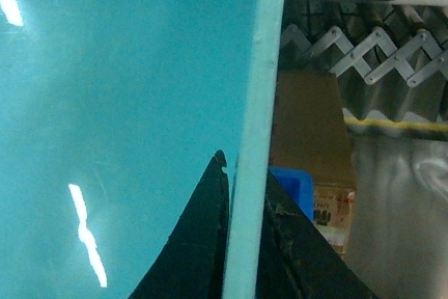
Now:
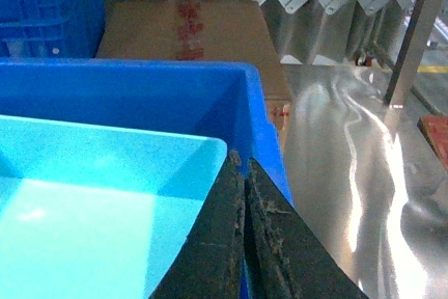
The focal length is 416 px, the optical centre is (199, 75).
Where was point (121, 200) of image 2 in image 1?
hidden
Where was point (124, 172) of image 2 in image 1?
hidden
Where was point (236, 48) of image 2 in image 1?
[309, 124]
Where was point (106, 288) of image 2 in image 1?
out of view
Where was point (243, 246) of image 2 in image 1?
on the gripper
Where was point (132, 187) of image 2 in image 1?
hidden
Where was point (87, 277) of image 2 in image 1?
out of view
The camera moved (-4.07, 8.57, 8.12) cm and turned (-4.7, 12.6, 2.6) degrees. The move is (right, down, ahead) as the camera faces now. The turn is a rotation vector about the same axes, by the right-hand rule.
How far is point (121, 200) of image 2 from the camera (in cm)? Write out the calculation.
Same point in image 1: hidden, so can't triangulate
Depth by eye ≈ 52.8 cm
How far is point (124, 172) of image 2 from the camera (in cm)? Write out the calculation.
Same point in image 1: hidden, so can't triangulate
Depth by eye ≈ 52.5 cm
